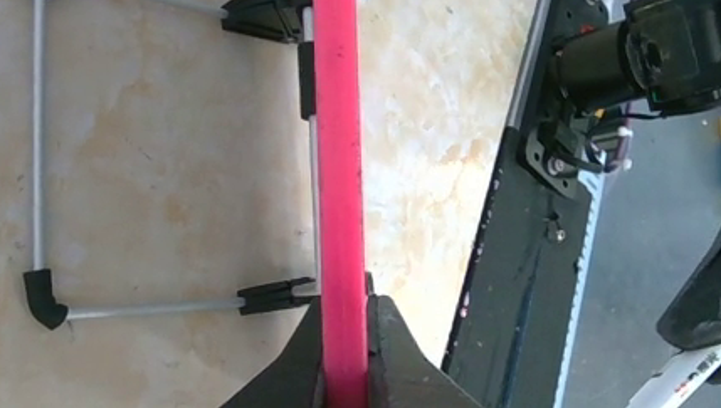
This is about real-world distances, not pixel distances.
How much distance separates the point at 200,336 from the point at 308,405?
27.0cm

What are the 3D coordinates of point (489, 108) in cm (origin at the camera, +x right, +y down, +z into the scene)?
(9.4, -7.0, 53.5)

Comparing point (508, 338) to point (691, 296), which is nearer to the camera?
point (691, 296)

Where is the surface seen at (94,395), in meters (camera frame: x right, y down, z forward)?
(-0.115, 0.083, 0.310)

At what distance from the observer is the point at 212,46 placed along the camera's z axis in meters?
0.375

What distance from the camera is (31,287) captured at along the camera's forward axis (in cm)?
29.5

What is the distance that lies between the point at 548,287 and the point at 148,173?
330 millimetres

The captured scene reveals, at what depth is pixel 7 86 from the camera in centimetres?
30.2

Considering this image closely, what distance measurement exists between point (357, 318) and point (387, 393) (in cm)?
1.3

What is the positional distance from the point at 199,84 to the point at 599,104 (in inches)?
13.21

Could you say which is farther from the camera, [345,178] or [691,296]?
[691,296]

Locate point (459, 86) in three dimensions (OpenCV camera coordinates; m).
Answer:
(0.069, -0.082, 0.513)

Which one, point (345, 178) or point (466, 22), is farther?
point (466, 22)

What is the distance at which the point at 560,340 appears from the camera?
554 millimetres

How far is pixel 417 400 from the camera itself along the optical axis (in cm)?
9.3

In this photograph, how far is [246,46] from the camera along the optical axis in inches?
15.36

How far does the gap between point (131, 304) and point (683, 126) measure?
621mm

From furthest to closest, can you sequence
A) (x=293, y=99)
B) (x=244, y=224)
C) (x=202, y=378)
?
(x=293, y=99) > (x=244, y=224) > (x=202, y=378)

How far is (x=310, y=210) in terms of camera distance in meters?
0.405

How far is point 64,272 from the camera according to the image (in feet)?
1.012

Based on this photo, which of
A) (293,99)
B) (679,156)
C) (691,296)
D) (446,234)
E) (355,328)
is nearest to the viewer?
(355,328)

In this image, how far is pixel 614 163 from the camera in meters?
0.633

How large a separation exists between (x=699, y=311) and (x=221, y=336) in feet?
0.756
